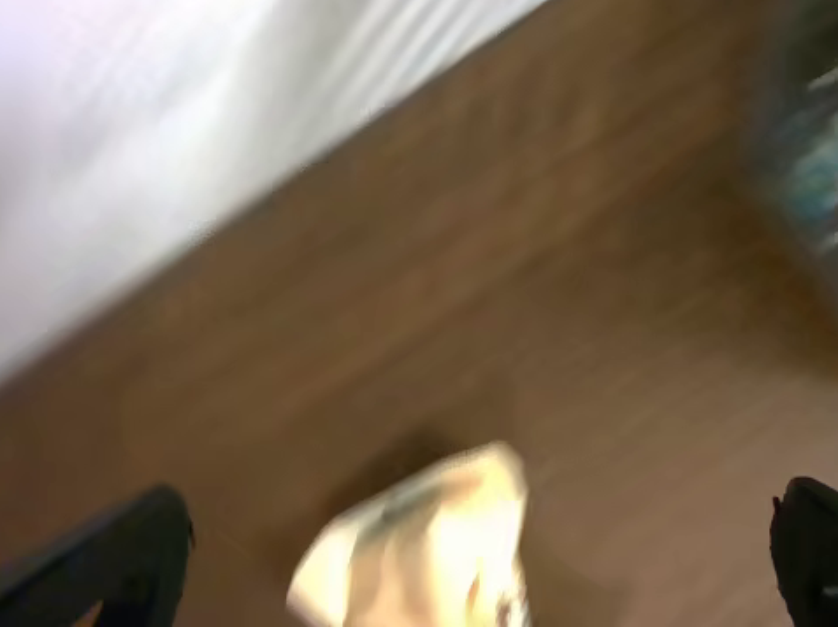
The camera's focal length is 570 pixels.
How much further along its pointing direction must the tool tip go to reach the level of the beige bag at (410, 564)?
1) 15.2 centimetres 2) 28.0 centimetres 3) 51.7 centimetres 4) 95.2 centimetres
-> 1)
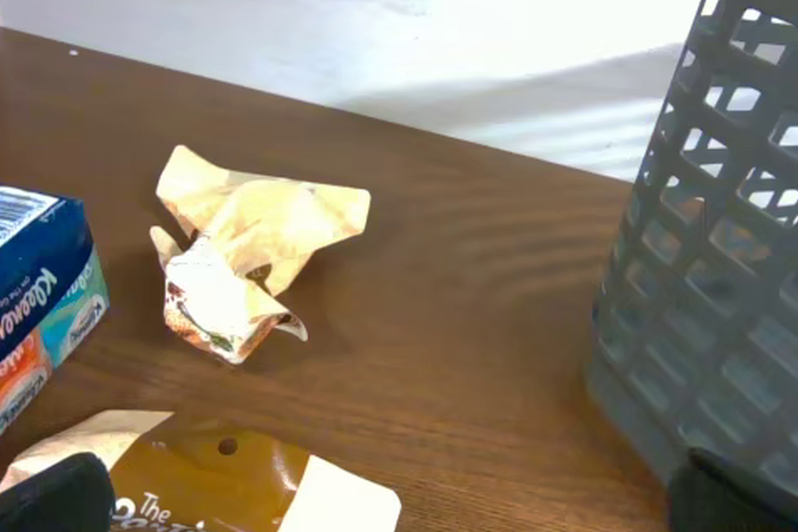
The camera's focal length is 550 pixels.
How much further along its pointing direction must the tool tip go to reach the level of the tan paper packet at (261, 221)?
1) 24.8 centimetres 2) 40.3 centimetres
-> 1)
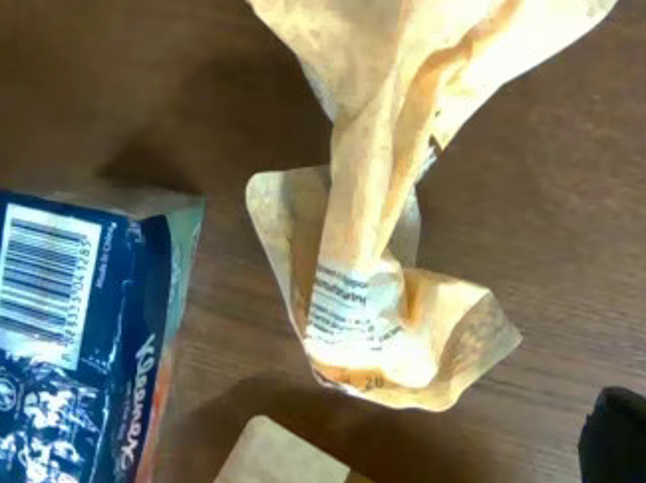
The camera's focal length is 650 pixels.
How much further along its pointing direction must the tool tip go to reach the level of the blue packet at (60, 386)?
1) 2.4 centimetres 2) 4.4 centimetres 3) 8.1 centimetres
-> 3)
